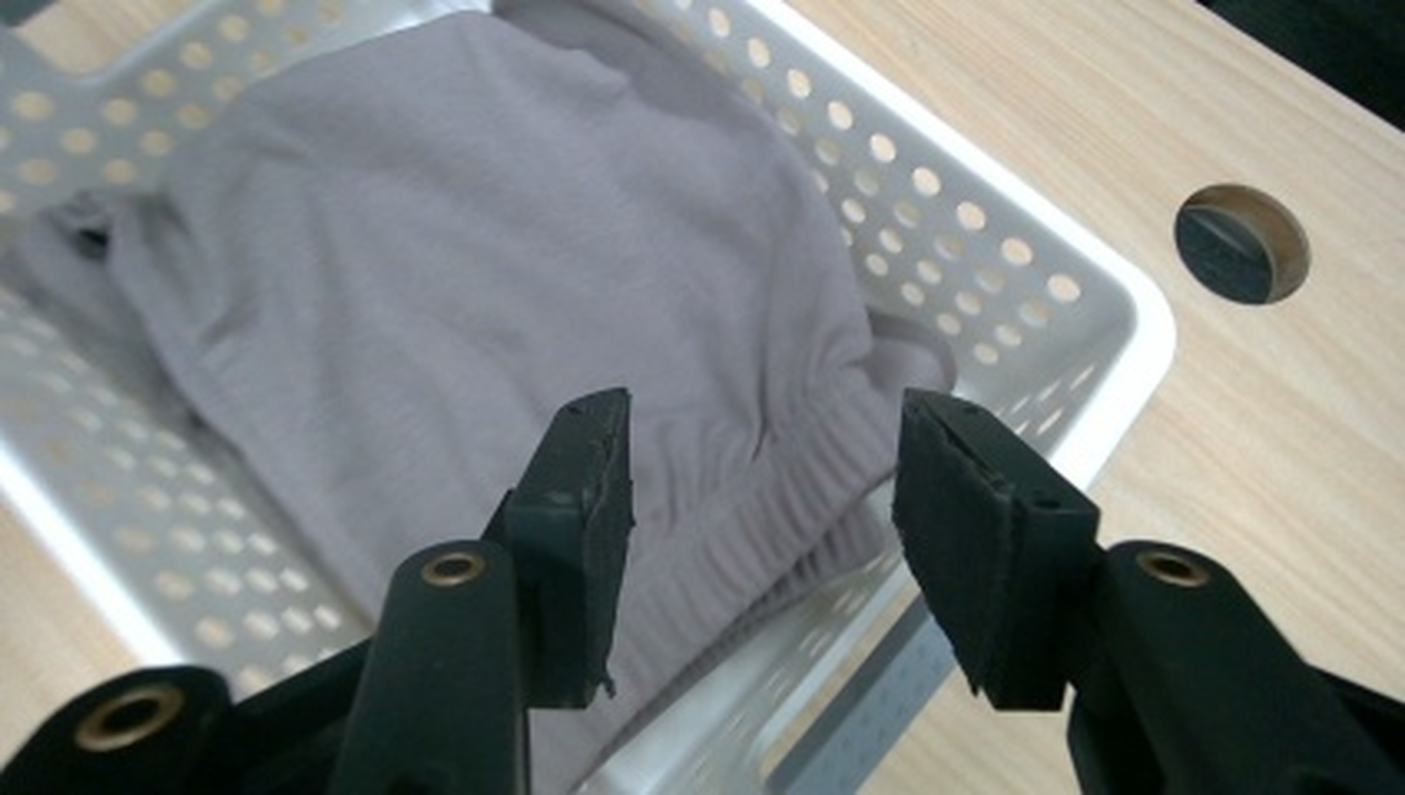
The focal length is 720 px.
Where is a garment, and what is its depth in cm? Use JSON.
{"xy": [465, 250], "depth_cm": 22.8}
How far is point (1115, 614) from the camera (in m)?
0.064
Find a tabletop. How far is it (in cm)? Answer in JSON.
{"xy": [1240, 243], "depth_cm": 28.6}
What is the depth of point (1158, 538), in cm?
23.4
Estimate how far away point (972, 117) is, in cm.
27.9
